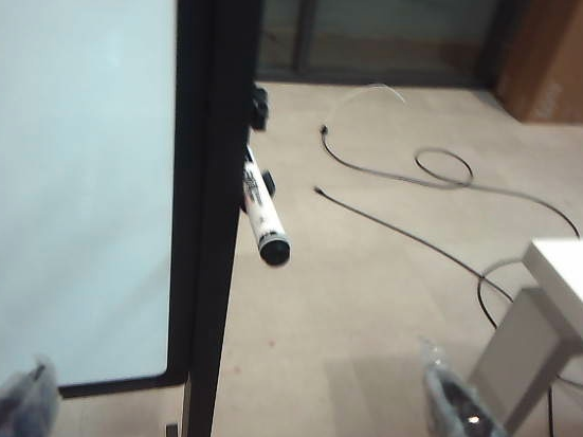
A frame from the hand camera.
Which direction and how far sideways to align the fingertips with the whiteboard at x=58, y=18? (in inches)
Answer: Looks like 3.5 inches to the left.
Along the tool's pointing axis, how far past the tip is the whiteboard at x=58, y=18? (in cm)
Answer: Roughly 14.5 centimeters ahead of the tips.
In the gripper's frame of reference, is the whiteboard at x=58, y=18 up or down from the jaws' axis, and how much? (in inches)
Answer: Move 1.4 inches up.
